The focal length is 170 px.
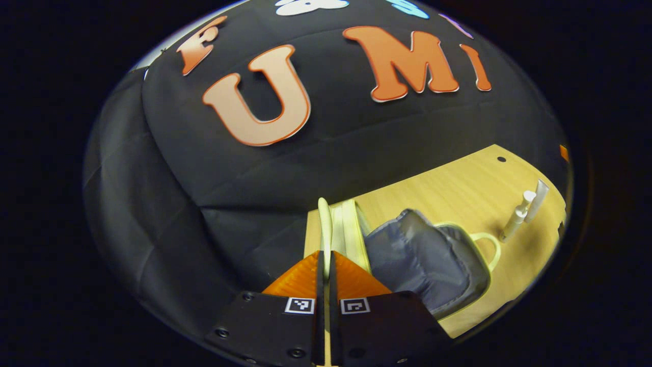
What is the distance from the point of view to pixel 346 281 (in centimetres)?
8.6

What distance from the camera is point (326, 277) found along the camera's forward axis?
0.095 meters

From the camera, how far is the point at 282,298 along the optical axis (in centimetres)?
6.0

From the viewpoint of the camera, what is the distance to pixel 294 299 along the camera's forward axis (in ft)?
0.200

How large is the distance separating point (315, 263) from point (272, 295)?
0.051 metres

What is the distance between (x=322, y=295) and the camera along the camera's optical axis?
0.071 meters

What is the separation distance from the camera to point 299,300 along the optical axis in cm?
6.0

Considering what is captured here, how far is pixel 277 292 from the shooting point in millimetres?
71

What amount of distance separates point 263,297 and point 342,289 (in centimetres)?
4.5

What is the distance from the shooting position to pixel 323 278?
92 mm

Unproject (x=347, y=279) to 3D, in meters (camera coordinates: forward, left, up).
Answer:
(0.088, -0.014, -0.068)

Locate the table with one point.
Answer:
[458, 188]

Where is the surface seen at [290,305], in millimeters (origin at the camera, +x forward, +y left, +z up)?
(56, 16, -63)

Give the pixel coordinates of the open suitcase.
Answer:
(428, 260)
